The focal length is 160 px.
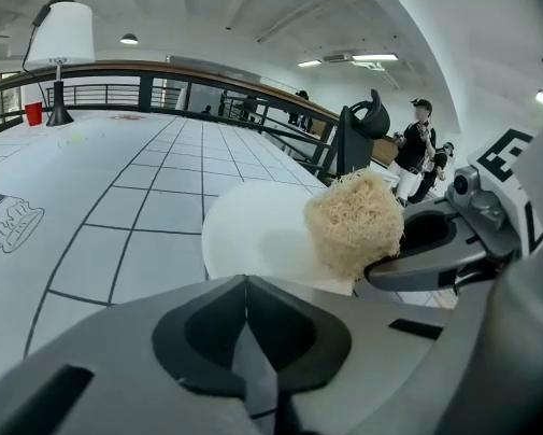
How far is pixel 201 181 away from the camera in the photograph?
21.7 centimetres

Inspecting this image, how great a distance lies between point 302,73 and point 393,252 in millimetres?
7313

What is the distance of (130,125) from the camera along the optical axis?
1.053 feet

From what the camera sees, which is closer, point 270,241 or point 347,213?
point 347,213

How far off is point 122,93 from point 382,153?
8.57m

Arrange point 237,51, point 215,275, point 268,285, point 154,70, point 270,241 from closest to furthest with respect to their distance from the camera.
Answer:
1. point 268,285
2. point 215,275
3. point 270,241
4. point 154,70
5. point 237,51

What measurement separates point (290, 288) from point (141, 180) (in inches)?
8.47

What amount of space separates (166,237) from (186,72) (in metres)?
0.85

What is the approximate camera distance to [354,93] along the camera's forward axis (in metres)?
4.20

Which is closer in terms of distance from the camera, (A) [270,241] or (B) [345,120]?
(A) [270,241]

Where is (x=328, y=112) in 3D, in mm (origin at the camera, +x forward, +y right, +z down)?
(962, 411, -696)

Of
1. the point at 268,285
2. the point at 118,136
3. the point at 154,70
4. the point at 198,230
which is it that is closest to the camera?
the point at 268,285

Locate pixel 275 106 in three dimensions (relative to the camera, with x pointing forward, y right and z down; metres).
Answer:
(0.874, 0.046, -0.685)

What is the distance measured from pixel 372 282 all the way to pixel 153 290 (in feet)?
0.57

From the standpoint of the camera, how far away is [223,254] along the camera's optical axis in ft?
0.44

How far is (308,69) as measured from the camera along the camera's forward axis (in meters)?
4.72

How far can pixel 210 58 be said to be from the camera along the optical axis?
12.140 feet

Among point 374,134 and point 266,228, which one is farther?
point 374,134

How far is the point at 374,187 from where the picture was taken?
0.351 ft

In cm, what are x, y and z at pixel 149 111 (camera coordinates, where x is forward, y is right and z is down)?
(56.7, -59.6, -52.4)

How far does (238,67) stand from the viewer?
4.22 metres

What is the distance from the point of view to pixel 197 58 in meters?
3.57

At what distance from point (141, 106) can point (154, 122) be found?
1.129 feet
